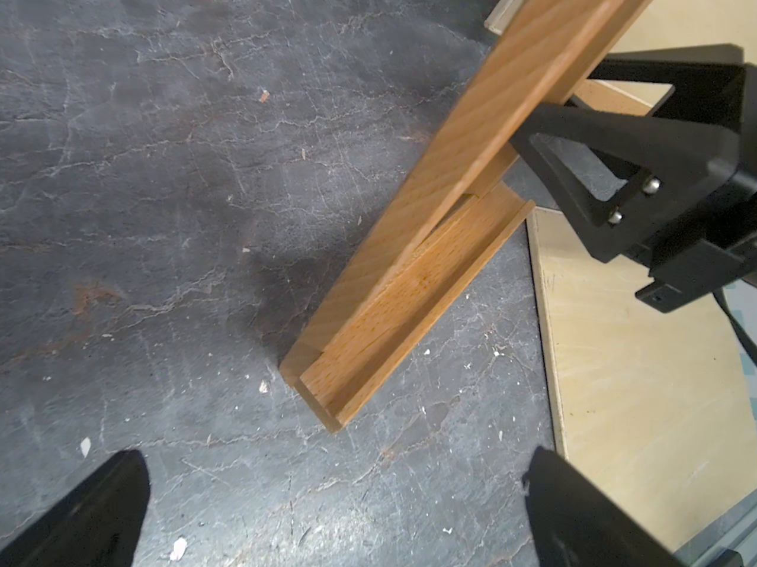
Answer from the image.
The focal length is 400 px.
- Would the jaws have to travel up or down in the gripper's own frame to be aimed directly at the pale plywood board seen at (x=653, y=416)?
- Down
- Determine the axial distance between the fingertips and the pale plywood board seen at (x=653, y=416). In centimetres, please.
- Approximately 21 cm
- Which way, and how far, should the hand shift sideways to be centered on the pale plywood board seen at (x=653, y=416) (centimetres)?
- 31 cm right
